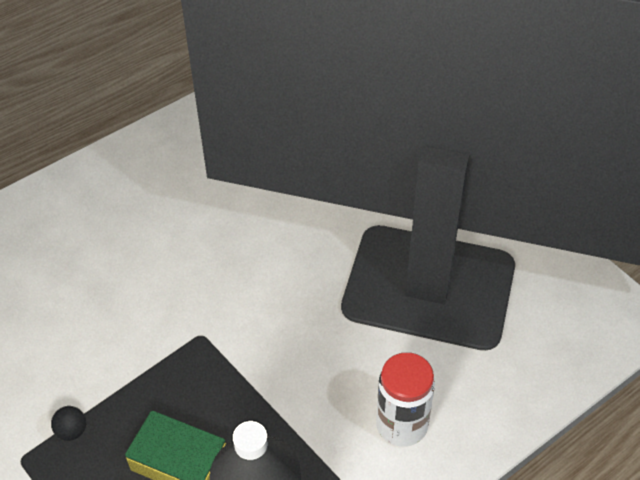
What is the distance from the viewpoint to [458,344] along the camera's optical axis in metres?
1.33

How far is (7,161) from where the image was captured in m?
2.40

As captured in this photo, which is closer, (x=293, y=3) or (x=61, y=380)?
(x=293, y=3)

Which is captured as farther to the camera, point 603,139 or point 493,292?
point 493,292

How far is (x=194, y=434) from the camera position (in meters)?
1.21

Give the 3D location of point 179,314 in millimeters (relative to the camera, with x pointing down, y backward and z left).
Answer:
(101, -1369, 191)

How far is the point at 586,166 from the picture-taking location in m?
1.13

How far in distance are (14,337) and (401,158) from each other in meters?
0.57

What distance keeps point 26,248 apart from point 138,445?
39.4cm

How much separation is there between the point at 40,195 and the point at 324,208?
0.43 meters

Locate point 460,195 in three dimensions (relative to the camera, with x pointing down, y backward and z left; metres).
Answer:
(-0.053, -1.186, -0.166)

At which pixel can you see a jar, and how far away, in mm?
(404, 399), 1151 mm

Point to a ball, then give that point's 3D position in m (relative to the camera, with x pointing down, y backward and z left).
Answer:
(68, 423), at (0.223, -1.221, 0.306)

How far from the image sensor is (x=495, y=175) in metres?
1.18

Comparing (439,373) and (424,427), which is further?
(439,373)

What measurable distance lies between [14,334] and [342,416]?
45.7 centimetres

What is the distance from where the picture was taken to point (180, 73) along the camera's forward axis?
2.59 m

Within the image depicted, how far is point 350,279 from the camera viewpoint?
1.39 m

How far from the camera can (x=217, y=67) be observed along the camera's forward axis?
1.17m
